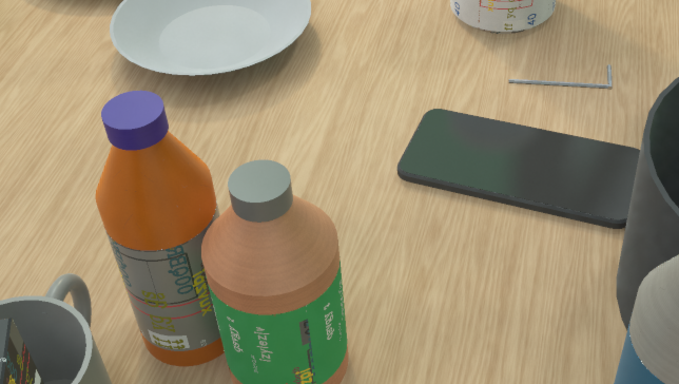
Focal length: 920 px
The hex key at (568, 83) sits seventy centimetres from the camera.
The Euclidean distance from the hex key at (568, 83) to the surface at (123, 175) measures thirty-eight centimetres.
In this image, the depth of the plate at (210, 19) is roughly eighty centimetres.
